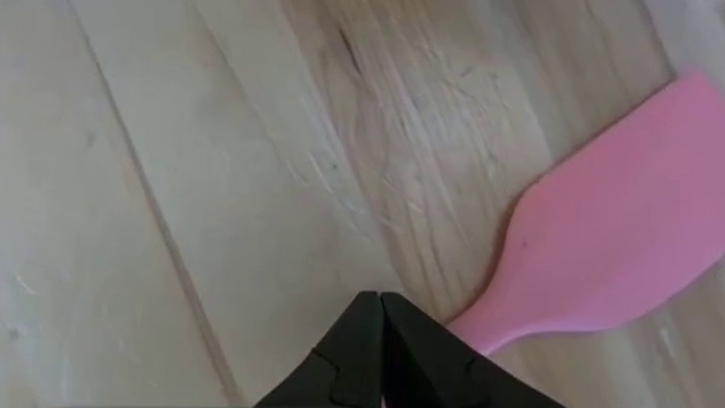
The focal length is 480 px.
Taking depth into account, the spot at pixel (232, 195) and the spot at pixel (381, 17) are 0.048 m apart.
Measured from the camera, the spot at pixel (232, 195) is 0.098 m away.
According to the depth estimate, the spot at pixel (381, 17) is 0.101 m from the camera.
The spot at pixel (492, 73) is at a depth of 0.102 m.
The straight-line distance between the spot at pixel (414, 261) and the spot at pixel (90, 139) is 0.071 m.
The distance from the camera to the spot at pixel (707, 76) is 0.106 m.
